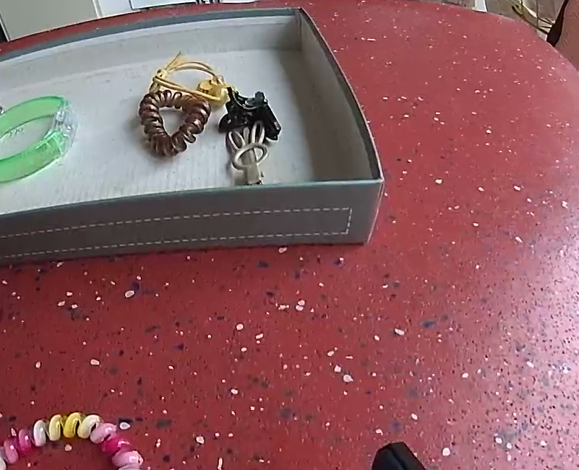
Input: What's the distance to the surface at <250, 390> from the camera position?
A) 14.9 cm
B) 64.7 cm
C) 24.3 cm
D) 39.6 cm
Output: A
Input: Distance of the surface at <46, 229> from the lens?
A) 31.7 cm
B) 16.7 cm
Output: B
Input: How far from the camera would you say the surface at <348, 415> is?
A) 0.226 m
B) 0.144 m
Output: B
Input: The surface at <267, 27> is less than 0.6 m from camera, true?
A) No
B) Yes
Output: B
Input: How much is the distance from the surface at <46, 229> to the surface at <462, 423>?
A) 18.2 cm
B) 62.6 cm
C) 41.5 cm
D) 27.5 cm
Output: A
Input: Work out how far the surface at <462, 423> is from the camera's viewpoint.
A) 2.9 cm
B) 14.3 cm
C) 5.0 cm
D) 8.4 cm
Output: B
